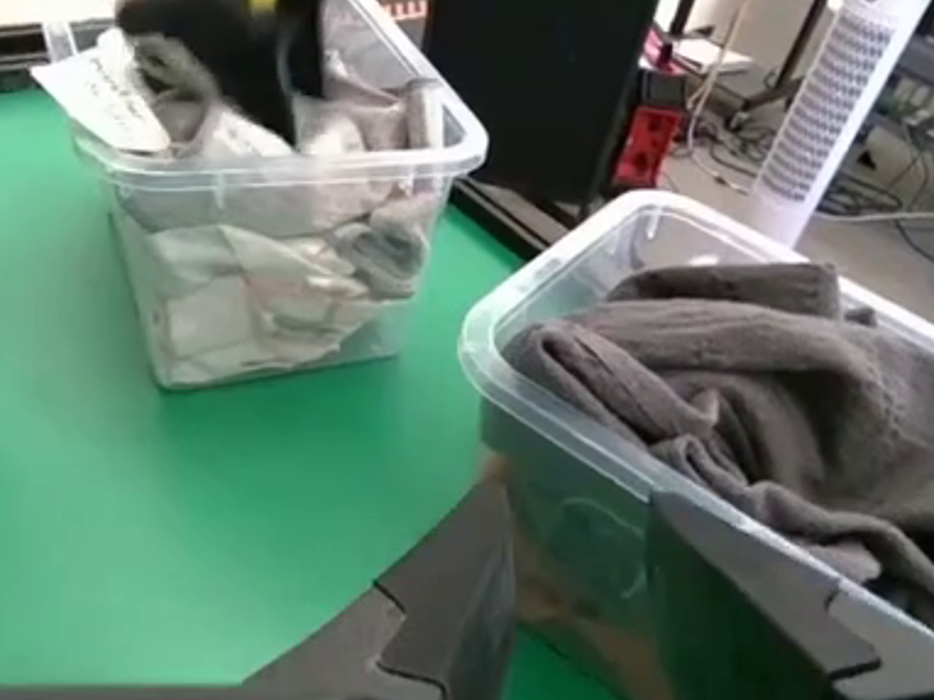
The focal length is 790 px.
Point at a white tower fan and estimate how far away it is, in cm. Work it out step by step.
Location: (842, 69)
Opposite edges: (809, 68), (873, 103)
Apparent span = √((873 − 809)² + (103 − 68)²) = 73 px
Actual span ≈ 17.6 cm
Depth = focal length × actual span / apparent span = 790 × 17.6 / 73 = 190.5 cm
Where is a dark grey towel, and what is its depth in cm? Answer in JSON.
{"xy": [786, 402], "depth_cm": 30.9}
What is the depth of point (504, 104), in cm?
221.3
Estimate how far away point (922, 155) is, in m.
3.160
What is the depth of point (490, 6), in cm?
203.5
